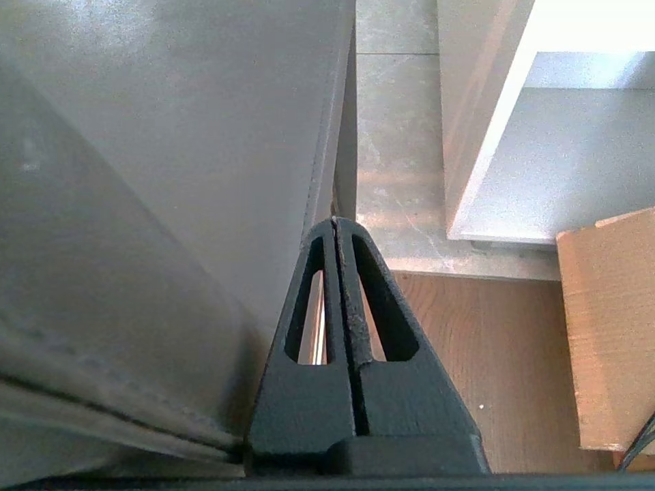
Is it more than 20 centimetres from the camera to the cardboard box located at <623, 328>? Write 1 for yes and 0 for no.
1

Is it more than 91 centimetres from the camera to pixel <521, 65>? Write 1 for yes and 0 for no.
0

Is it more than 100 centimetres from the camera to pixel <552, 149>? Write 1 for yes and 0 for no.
0

